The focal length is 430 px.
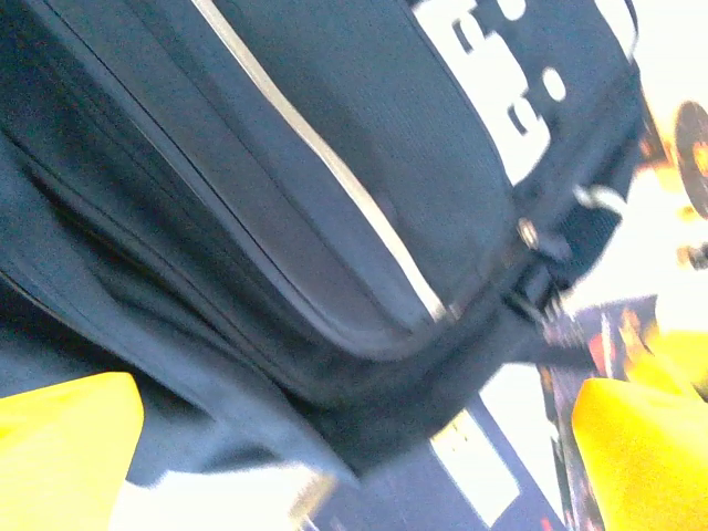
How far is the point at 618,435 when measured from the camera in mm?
79

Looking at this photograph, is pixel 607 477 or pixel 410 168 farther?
pixel 410 168

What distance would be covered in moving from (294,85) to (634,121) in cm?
27.5

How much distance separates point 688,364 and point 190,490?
238mm

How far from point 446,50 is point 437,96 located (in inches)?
1.22

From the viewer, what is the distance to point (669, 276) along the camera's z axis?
487 millimetres

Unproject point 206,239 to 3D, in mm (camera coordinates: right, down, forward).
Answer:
(-51, -8, 152)

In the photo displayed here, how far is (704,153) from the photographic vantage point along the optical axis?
0.524 m

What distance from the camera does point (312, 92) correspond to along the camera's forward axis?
0.592 ft

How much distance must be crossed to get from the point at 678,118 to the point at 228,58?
1.817 ft

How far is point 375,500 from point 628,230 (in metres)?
0.381

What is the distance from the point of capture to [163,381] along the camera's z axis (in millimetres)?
137

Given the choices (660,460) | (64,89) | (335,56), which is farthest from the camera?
(335,56)

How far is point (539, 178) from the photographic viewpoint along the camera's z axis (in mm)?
274

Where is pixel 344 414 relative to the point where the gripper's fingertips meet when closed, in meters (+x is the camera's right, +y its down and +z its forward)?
(-0.004, 0.035, 0.091)

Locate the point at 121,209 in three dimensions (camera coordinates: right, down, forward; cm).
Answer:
(-7.4, -1.7, 13.8)

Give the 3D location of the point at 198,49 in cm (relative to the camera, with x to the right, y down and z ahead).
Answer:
(-5.6, -7.8, 15.7)

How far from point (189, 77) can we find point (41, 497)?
0.440 ft

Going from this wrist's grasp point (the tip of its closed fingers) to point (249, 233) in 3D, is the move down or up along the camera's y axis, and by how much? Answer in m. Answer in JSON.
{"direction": "up", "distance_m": 0.041}

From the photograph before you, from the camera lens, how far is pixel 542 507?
11.80 inches

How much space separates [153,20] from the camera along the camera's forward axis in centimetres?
15.2

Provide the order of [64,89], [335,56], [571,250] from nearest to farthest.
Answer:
1. [64,89]
2. [335,56]
3. [571,250]

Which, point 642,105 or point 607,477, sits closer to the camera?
point 607,477

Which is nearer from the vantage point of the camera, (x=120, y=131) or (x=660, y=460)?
(x=660, y=460)

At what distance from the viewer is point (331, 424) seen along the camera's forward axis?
18.2 cm

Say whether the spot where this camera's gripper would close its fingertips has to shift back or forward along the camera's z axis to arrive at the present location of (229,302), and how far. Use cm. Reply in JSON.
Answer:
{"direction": "forward", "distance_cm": 6.2}

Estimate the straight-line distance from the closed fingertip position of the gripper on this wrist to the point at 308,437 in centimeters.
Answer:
7.4
